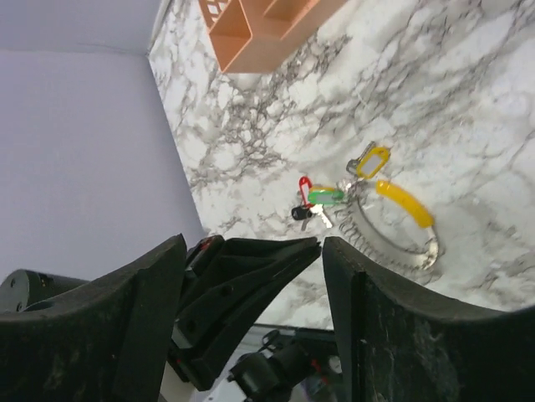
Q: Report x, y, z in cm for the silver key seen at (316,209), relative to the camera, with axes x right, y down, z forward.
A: (7.1, 1.1, 49.8)
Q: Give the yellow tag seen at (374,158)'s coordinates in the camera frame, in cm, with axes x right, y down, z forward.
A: (12.9, -5.4, 40.5)
